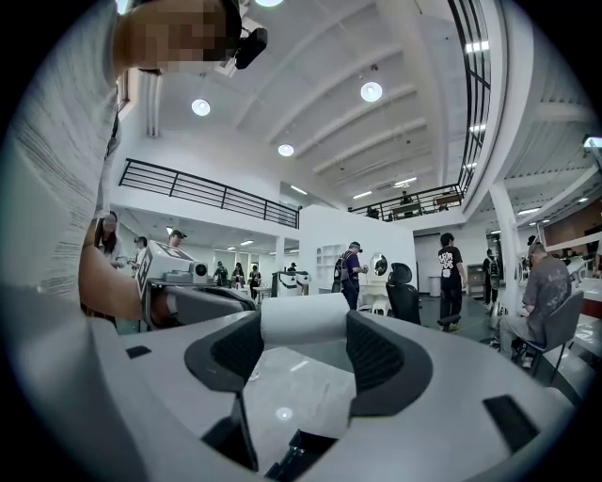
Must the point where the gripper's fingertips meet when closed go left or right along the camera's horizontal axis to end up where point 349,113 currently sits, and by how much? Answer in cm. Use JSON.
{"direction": "right", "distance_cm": 161.4}

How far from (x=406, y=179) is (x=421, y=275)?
483.4cm

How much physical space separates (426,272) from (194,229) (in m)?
8.535

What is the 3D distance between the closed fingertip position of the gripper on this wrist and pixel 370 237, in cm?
411.8

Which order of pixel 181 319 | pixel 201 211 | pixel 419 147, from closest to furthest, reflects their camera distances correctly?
pixel 181 319
pixel 201 211
pixel 419 147

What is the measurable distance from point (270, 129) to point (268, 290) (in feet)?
19.557

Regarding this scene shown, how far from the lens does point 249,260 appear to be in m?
6.644

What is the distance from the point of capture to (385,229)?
3.540 m

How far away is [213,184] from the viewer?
3.724m

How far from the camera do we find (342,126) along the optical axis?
4.466 metres

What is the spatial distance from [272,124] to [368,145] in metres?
3.897

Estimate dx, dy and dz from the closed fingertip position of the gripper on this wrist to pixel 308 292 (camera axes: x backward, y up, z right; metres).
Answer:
(-4.344, -1.571, 0.152)

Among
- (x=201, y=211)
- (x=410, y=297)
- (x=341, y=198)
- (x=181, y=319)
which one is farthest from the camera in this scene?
(x=341, y=198)

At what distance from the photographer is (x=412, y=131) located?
12.982 ft

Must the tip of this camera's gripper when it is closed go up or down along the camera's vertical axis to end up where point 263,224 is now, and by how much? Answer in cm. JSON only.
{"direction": "up", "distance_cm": 65.3}

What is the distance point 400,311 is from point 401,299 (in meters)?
0.149

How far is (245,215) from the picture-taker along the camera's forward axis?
4.312 metres

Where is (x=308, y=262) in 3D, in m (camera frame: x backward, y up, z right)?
(-5.058, -0.722, 0.161)

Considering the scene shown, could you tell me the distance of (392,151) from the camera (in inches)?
201.60

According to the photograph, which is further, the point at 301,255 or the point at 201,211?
the point at 301,255

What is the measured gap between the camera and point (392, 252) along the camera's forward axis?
10.950ft

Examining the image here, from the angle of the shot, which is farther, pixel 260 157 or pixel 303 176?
pixel 303 176

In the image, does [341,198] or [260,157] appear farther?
[341,198]

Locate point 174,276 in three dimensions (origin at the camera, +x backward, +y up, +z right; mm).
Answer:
(-137, -42, -158)

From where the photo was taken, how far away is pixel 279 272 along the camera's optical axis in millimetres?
4199

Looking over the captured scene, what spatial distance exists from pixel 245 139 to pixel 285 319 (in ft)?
21.341

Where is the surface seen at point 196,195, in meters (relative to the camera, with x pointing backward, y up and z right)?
(-3.439, 1.354, -3.107)
